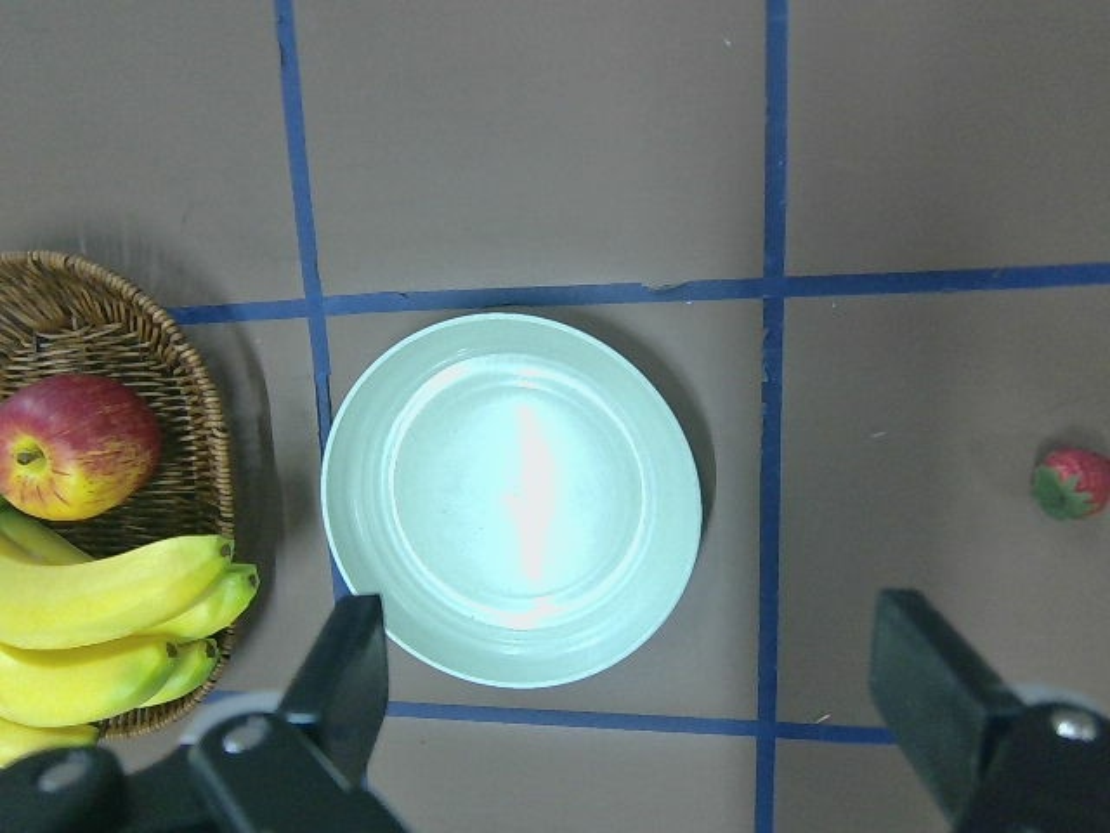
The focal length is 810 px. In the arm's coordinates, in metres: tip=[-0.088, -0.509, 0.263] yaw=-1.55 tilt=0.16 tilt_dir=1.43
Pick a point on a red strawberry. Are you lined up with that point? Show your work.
Red strawberry: at (1072, 476)
Going straight down, the gripper lands at: (684, 397)
Error right in the image ~ 0.174 m
Error up in the image ~ -0.031 m
Image right, in the arm's axes = (cos(yaw), sin(yaw)) = (cos(-1.55), sin(-1.55)) = (0.021, -1.000)
Image up, in the arm's axes = (-sin(yaw), cos(yaw)) = (1.000, 0.021)
Move = error right * image right + error up * image up = 0.174 * (0.021, -1.000) + (-0.031) * (1.000, 0.021) = (-0.027, -0.175) m
Goal = tip + move = (-0.088, -0.509) + (-0.027, -0.175) = (-0.115, -0.684) m
Length of the move = sqrt((-0.027)**2 + (-0.175)**2) = 0.177 m
Lined up (within 0.02 m)? 0.177 >= 0.02, so no
